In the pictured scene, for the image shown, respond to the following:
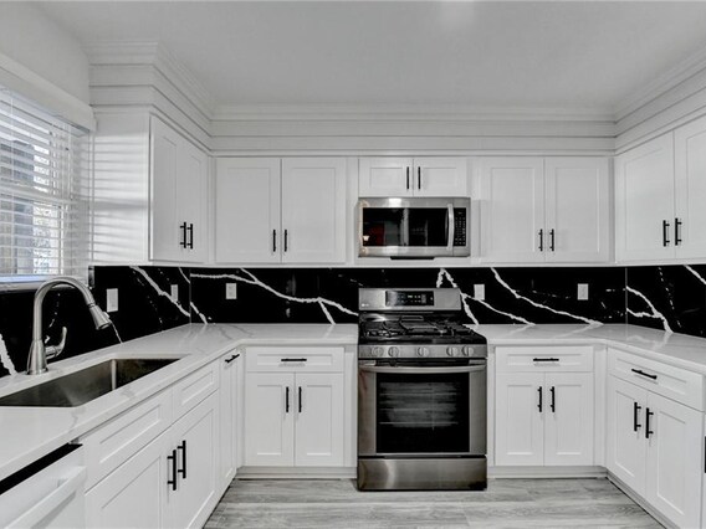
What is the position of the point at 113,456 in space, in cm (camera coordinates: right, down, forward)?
(-74, 59, 136)

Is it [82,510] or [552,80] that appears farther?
[552,80]

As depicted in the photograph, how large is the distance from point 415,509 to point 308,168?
7.20 ft

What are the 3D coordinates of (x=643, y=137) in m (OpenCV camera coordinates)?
(1.79, -0.79, 2.71)

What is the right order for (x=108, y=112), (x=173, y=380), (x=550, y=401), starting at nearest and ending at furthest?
(x=173, y=380) < (x=108, y=112) < (x=550, y=401)

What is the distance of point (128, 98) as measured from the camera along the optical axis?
85.7 inches

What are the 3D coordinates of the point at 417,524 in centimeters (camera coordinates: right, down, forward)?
(33, 133, 225)

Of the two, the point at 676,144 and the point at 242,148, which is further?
the point at 242,148

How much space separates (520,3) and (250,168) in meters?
1.91

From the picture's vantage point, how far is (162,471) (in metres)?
1.69

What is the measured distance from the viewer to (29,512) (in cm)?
97

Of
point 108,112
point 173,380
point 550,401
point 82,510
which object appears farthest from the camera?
point 550,401

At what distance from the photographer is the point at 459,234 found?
294cm

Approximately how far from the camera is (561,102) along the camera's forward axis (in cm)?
289

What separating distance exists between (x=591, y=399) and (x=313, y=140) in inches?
94.8

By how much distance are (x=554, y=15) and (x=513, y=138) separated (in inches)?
45.3

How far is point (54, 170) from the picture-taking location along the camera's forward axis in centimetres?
205

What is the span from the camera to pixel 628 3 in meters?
1.81

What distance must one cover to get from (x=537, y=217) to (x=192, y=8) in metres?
2.39

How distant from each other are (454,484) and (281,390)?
1.15 meters

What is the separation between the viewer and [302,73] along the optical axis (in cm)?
249

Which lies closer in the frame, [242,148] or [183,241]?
[183,241]

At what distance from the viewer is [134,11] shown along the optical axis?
75.5 inches
